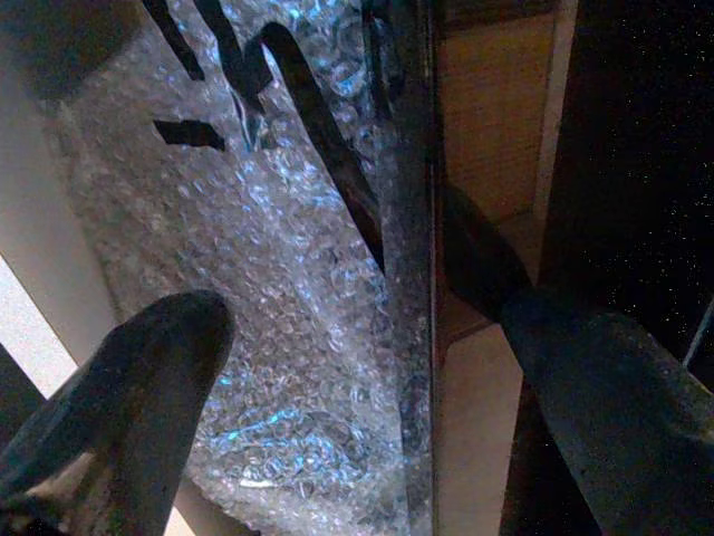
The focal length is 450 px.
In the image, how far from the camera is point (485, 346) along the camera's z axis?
110 mm

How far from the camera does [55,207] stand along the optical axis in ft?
0.32

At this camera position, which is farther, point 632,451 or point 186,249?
point 186,249

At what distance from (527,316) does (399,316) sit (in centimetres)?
2.7

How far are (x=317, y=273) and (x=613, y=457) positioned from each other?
6.5 cm

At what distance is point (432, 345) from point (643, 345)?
1.87 inches

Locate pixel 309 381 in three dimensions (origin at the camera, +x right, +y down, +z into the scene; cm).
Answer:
(-1.4, 3.5, 13.3)

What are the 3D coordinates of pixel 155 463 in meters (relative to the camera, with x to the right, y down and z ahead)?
(-0.034, 0.034, 0.076)

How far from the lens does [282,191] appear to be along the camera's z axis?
92 mm

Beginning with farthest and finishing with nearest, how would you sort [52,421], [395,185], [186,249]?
[186,249], [395,185], [52,421]

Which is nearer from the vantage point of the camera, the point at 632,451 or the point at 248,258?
the point at 632,451

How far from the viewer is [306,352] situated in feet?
0.41

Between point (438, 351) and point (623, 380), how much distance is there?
4.7cm

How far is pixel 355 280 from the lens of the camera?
0.325ft

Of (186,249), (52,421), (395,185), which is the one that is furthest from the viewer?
(186,249)

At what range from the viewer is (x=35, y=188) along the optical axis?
8.9cm

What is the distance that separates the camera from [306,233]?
9.6 centimetres

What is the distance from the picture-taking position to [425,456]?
0.14 meters

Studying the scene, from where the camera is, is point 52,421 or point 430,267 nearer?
point 52,421

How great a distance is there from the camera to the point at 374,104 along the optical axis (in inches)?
2.96

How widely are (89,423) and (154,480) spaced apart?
2.8 cm

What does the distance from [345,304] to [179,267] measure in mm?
59

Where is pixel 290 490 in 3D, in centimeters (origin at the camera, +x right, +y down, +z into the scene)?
(-2.3, 8.0, 15.7)
